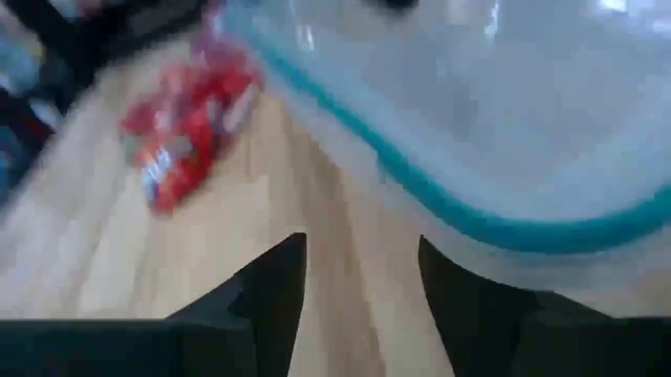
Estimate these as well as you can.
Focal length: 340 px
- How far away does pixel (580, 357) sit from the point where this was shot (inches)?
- 1.8 in.
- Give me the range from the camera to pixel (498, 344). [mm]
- 65 mm.
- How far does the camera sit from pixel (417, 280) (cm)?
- 15.5 cm.
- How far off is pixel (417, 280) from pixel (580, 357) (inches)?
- 4.3 in.
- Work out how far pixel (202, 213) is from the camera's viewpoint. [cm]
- 24.8 cm.
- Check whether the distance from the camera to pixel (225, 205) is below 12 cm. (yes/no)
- No.
